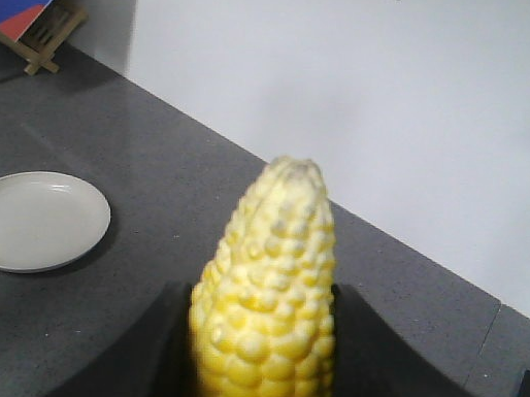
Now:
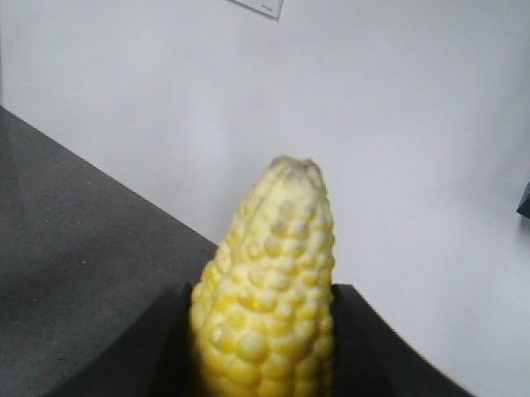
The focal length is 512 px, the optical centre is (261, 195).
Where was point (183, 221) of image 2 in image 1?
hidden
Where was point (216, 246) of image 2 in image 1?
hidden
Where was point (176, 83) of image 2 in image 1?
[300, 53]
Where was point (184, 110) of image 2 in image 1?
[304, 77]
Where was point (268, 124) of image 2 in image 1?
[381, 85]
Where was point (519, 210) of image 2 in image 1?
out of view
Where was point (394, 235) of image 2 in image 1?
[486, 175]
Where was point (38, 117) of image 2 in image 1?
[162, 86]
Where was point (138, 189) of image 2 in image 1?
[251, 146]
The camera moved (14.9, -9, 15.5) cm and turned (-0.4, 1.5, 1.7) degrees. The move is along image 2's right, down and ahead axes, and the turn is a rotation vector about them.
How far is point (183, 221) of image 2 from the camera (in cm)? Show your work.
In image 1: hidden, so can't triangulate
Estimated depth ≈ 80.0 cm
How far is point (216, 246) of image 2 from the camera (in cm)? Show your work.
In image 1: hidden, so can't triangulate
Estimated depth ≈ 77.4 cm
